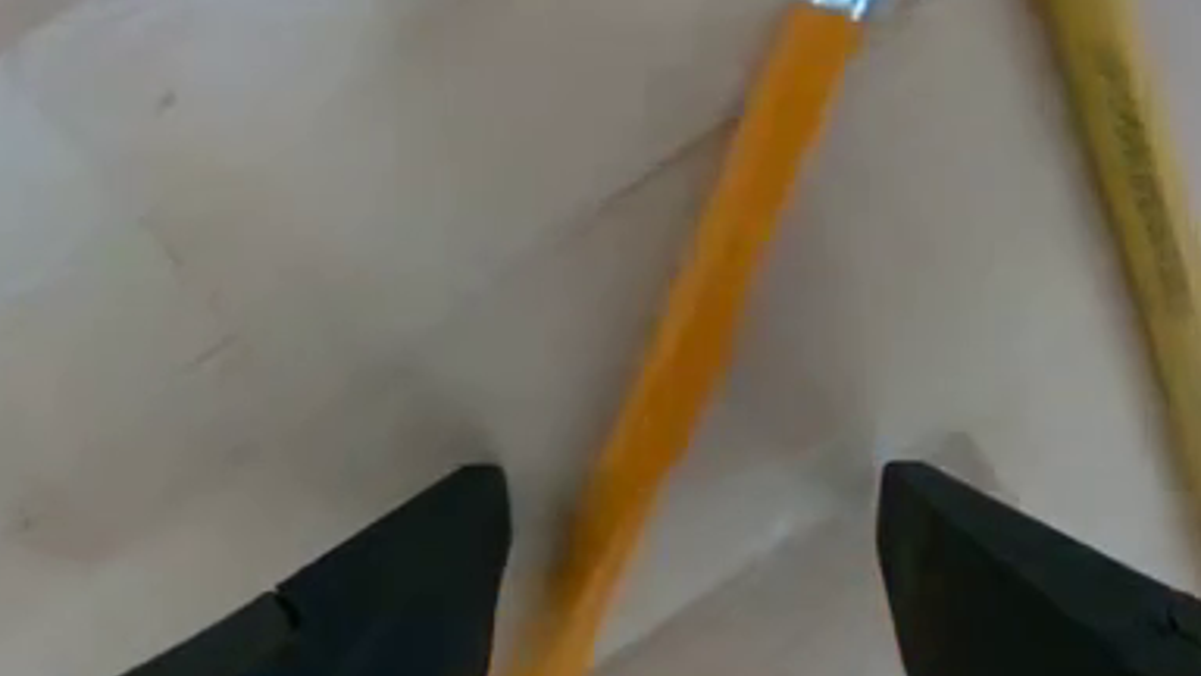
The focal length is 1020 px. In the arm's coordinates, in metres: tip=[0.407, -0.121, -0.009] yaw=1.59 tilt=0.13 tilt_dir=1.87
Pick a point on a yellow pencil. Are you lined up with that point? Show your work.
Yellow pencil: pixel (1127, 176)
Where the gripper would land: (695, 516)
Gap right in the picture: about 0.039 m
Gap up in the picture: about 0.037 m
Picture right, in the arm's axes = (cos(yaw), sin(yaw)) = (cos(1.59), sin(1.59)) = (-0.019, 1.000)
Picture up, in the arm's axes = (-sin(yaw), cos(yaw)) = (-1.000, -0.019)
Move = gap right * picture right + gap up * picture up = 0.039 * (-0.019, 1.000) + 0.037 * (-1.000, -0.019) = (-0.038, 0.038) m
Goal = tip + move = (0.407, -0.121) + (-0.038, 0.038) = (0.369, -0.083) m
Distance to move = sqrt((-0.038)^2 + 0.038^2) = 0.054 m
Lined up (within 0.02 m)? 0.054 >= 0.02, so no
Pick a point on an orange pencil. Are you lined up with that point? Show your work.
Orange pencil: pixel (689, 361)
Where the gripper would land: (695, 516)
Gap right in the picture: about -0.003 m
Gap up in the picture: about 0.020 m
Picture right, in the arm's axes = (cos(yaw), sin(yaw)) = (cos(1.59), sin(1.59)) = (-0.019, 1.000)
Picture up, in the arm's axes = (-sin(yaw), cos(yaw)) = (-1.000, -0.019)
Move = gap right * picture right + gap up * picture up = -0.003 * (-0.019, 1.000) + 0.020 * (-1.000, -0.019) = (-0.020, -0.003) m
Goal = tip + move = (0.407, -0.121) + (-0.020, -0.003) = (0.387, -0.124) m
Distance to move = sqrt((-0.020)^2 + (-0.003)^2) = 0.02022 m
Lined up (within 0.02 m)? 0.02022 >= 0.02, so no
